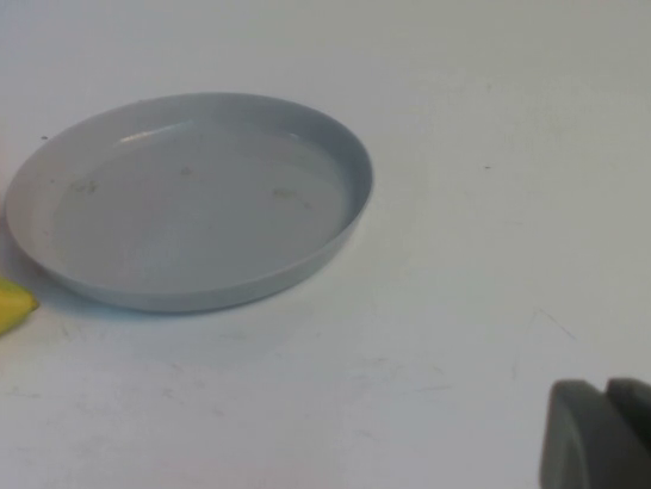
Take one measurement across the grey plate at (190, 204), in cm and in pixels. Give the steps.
Real size ≈ 18.1 cm
Edges: (7, 226), (372, 181)
Size in pixels = √((372 − 7)² + (226 − 181)²) = 368 px
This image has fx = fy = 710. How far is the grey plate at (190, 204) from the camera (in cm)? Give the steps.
Depth = focal length × real size / size in pixels = 710 × 18.1 / 368 = 34.9 cm
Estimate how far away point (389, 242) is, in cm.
35.7
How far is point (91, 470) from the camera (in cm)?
26.0
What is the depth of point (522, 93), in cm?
47.3
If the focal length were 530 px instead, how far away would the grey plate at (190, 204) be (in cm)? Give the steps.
Depth = focal length × real size / size in pixels = 530 × 18.1 / 368 = 26.1 cm
